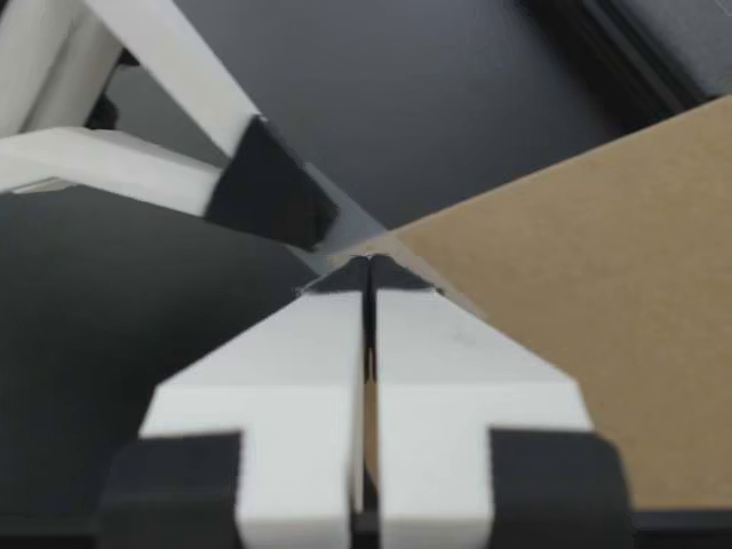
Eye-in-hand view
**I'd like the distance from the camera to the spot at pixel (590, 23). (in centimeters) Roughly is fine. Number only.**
28

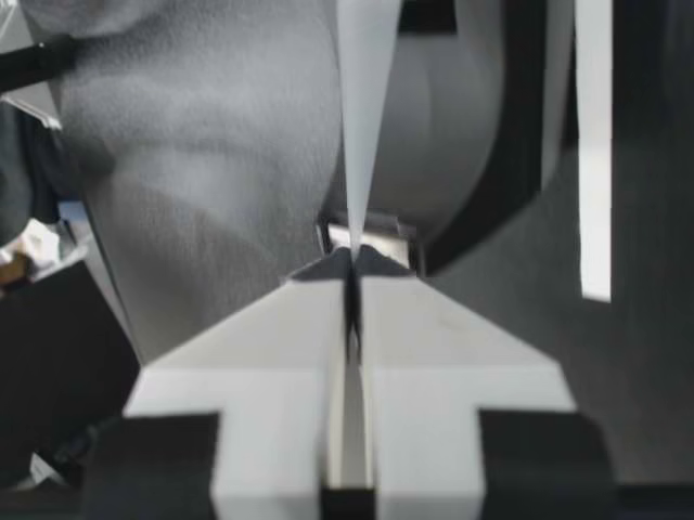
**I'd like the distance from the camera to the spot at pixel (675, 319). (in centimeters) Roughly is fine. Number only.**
20

